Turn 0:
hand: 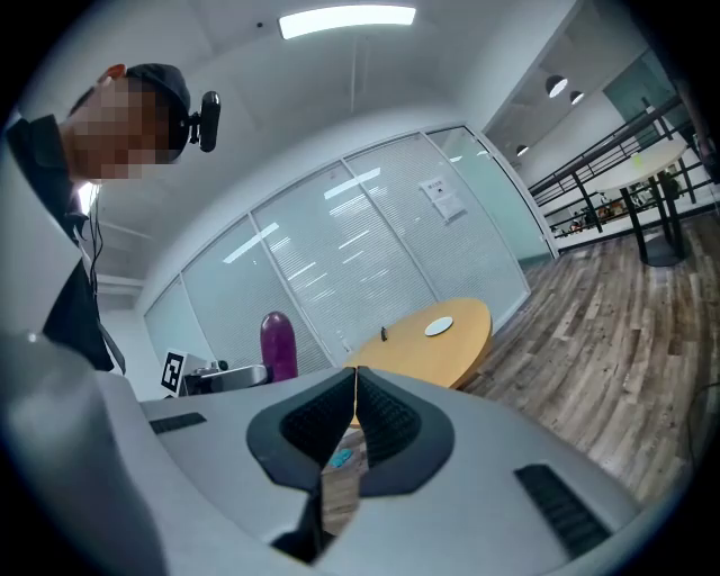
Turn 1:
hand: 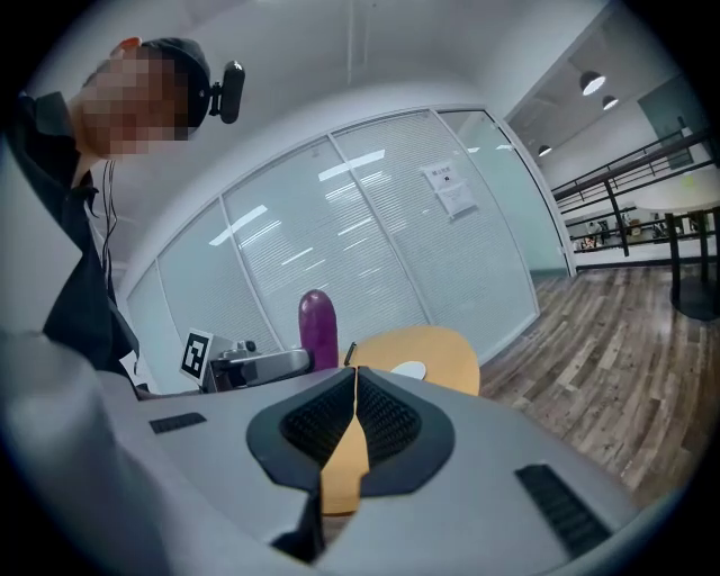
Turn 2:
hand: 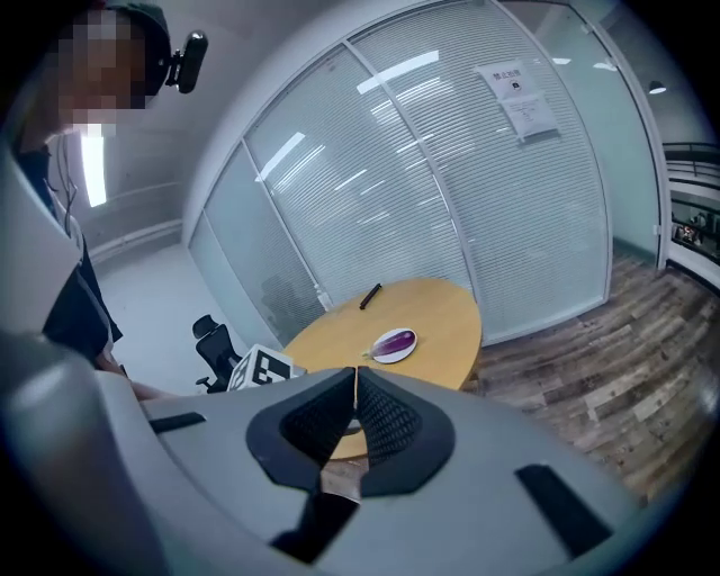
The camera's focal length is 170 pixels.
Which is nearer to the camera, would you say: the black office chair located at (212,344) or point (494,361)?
point (494,361)
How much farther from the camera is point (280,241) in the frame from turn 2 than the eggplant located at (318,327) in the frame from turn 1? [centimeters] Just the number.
113.5
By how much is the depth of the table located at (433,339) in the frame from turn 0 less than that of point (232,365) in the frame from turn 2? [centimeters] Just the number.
80.8
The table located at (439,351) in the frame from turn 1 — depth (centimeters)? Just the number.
59.5
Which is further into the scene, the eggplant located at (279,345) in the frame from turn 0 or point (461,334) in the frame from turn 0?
point (461,334) in the frame from turn 0
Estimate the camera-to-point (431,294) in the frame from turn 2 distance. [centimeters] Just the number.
72.6
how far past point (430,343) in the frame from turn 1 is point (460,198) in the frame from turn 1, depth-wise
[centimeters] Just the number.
52.2
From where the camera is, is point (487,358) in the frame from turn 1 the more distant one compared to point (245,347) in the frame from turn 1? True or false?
true
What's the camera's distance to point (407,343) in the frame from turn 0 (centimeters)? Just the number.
85.4
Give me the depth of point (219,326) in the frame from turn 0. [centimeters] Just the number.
136.0
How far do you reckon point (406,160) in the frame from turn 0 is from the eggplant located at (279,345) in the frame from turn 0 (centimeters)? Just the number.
209.2
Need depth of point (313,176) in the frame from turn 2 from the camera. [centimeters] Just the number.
100.6
